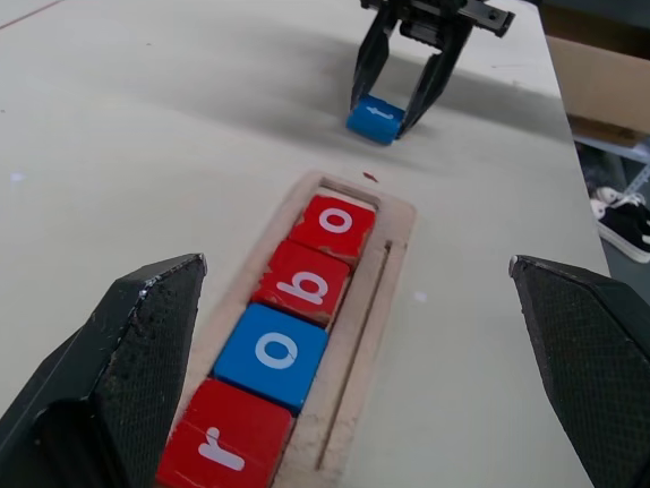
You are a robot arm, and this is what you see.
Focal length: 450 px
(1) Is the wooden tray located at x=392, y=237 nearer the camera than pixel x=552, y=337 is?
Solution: nope
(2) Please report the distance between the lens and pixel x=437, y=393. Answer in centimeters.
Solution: 16cm
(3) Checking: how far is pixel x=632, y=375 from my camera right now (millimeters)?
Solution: 66mm
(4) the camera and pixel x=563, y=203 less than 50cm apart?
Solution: yep
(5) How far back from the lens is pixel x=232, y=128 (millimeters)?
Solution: 248mm
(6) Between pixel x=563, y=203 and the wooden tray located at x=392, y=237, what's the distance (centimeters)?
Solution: 12cm
